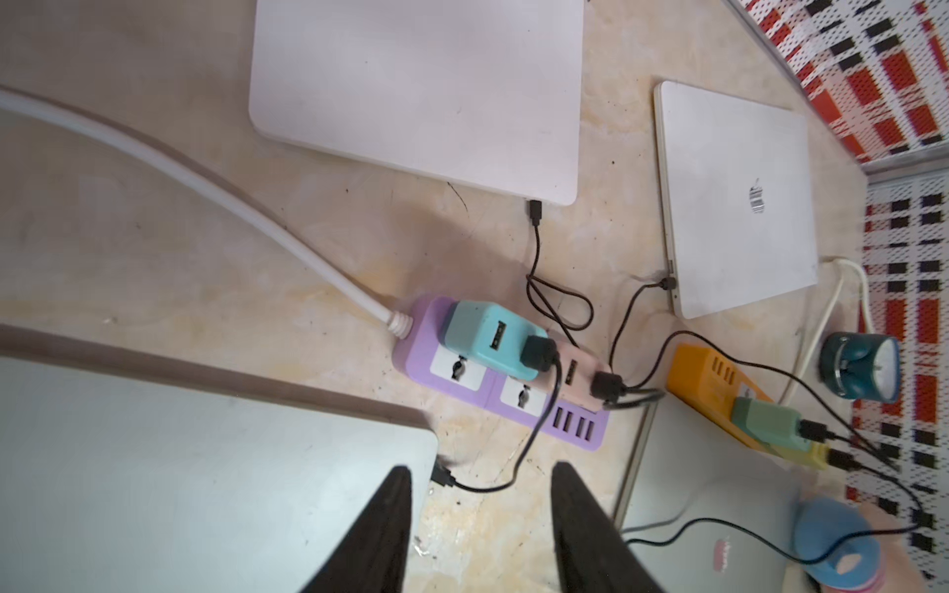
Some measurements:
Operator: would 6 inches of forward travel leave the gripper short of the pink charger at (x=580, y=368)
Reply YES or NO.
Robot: NO
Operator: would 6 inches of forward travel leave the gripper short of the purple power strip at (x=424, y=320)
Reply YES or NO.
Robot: NO
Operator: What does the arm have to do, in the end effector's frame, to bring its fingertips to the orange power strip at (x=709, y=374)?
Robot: 8.3 inches to the right / 4.3 inches down / 6.9 inches forward
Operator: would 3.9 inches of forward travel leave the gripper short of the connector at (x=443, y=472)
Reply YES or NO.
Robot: NO
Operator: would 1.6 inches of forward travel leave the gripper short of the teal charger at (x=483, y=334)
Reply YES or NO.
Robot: YES
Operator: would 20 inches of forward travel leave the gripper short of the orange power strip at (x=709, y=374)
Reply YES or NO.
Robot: NO
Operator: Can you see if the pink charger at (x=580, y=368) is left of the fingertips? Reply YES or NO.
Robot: NO
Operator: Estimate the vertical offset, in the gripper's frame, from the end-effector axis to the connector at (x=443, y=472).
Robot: 3.9 inches down
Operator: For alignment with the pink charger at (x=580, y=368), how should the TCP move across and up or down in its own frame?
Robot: 2.1 inches to the right / 0.9 inches down
